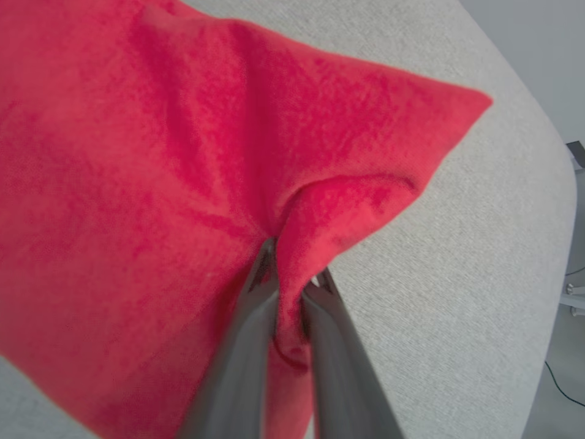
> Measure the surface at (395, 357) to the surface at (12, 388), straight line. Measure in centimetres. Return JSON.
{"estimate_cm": 20.3}
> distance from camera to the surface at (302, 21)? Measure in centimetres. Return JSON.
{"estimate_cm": 17.5}
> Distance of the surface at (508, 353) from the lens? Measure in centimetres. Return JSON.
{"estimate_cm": 25.4}
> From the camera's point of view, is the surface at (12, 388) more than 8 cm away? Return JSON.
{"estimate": true}
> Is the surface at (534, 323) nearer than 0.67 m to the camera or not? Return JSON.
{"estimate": true}
